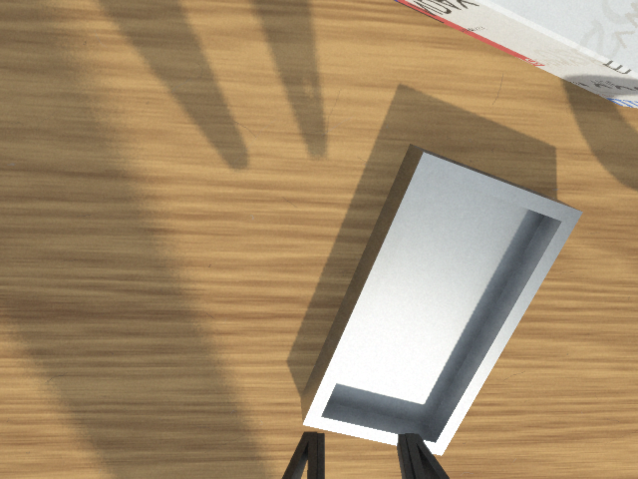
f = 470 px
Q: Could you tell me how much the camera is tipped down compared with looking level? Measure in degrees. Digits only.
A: 68
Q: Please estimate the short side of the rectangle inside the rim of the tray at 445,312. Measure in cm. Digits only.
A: 4
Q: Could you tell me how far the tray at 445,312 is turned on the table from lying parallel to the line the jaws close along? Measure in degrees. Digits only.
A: 70
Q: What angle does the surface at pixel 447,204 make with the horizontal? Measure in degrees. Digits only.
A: 0
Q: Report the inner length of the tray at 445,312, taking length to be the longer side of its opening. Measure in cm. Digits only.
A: 8
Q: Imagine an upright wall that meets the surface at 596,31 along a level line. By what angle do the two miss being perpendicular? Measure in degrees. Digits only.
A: 0
